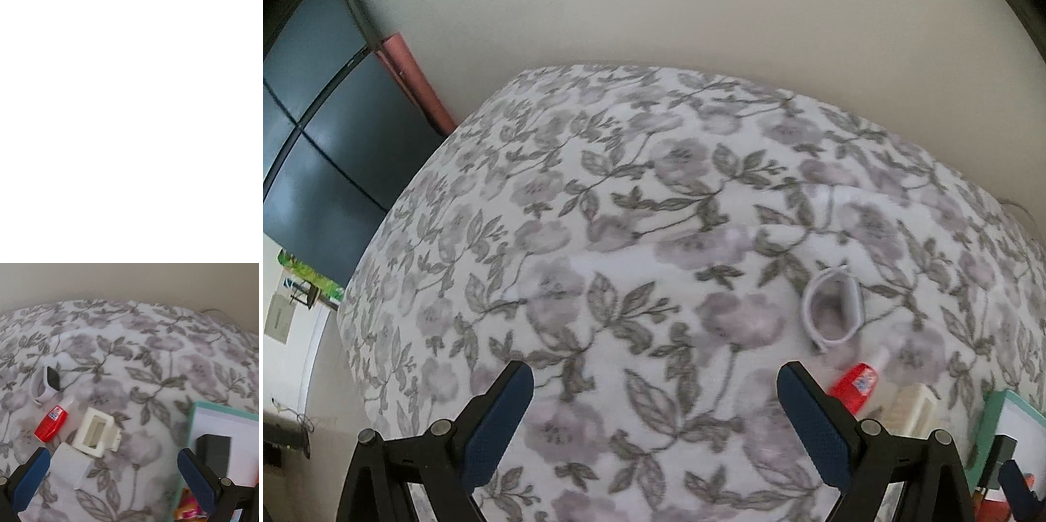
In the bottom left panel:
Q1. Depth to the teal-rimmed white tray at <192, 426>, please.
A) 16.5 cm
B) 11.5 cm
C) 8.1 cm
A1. A) 16.5 cm

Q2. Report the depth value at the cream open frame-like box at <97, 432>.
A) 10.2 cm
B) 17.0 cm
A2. B) 17.0 cm

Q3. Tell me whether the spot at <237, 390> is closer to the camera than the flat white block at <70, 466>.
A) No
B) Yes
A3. A) No

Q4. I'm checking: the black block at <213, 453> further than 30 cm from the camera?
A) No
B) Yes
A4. A) No

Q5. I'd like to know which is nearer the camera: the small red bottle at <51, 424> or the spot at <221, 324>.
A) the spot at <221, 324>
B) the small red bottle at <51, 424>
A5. B) the small red bottle at <51, 424>

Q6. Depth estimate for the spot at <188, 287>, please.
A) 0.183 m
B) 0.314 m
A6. B) 0.314 m

